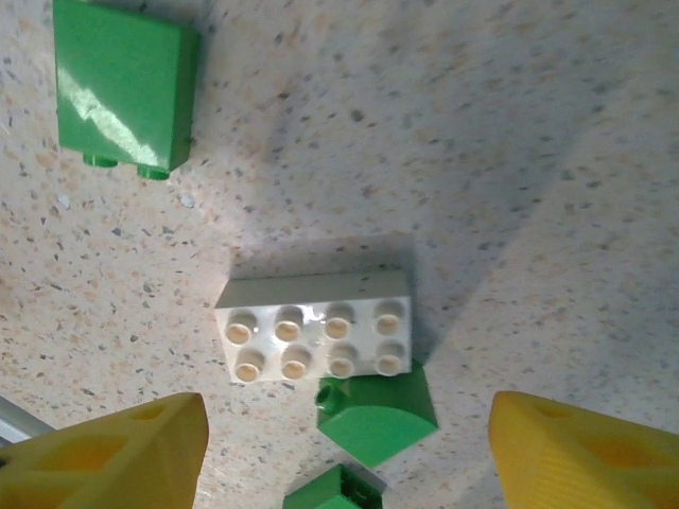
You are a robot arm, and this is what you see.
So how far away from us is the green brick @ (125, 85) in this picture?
Roughly 109 mm
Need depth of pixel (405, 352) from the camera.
Roughly 141 mm
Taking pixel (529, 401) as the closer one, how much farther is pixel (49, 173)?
Roughly 52 mm
